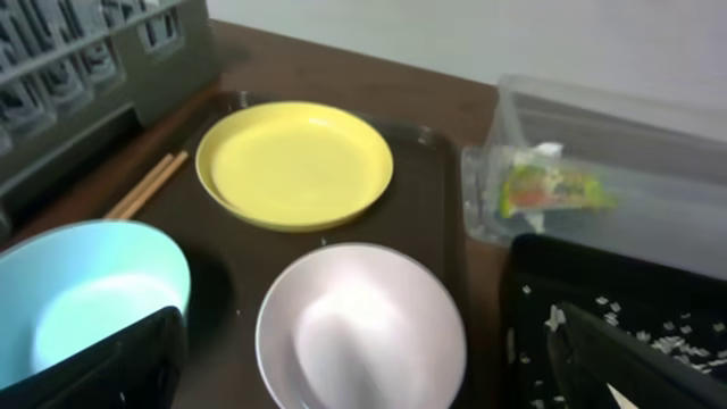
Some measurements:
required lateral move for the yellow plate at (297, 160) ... Left
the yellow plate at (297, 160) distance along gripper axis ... 288mm
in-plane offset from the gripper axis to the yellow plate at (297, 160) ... 66mm left, then 46mm down
